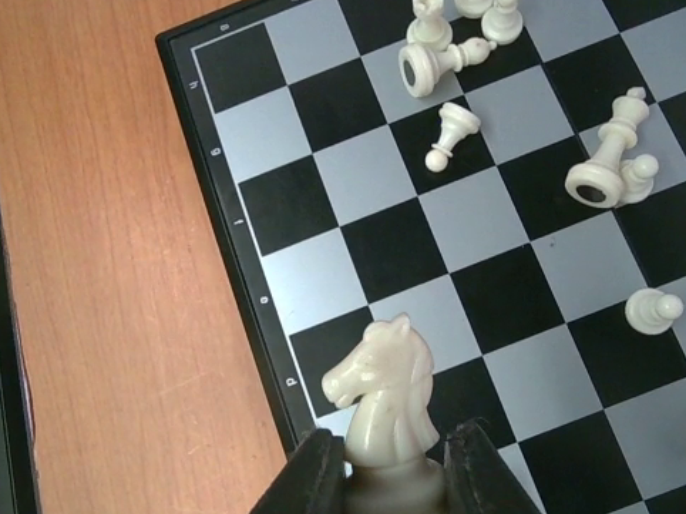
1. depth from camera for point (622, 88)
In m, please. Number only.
0.203
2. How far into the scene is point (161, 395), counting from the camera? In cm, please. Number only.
22.9
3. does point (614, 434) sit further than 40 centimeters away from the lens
no
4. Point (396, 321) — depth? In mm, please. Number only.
87
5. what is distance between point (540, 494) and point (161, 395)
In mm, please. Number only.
149
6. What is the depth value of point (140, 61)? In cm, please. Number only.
26.0
